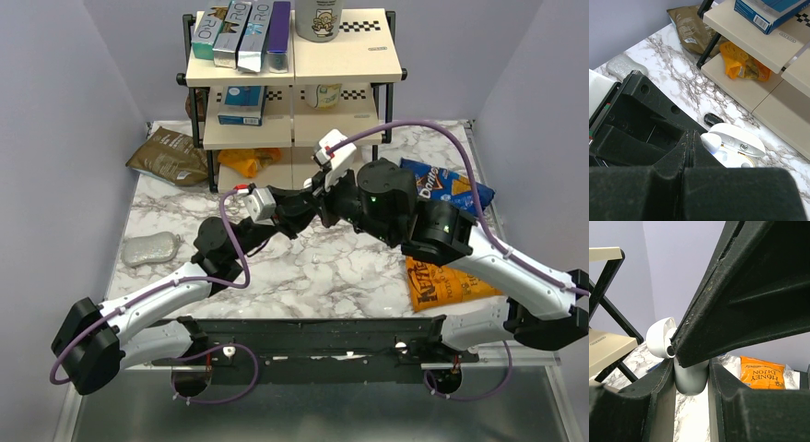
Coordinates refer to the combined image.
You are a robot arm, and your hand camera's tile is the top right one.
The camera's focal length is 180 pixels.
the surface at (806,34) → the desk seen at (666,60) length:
45 centimetres
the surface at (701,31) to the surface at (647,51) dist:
22 centimetres
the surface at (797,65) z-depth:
38 centimetres
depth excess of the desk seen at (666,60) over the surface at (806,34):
25 centimetres
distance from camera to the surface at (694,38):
68 centimetres
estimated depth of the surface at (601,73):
64 centimetres
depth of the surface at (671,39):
72 centimetres
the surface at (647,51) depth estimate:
69 centimetres
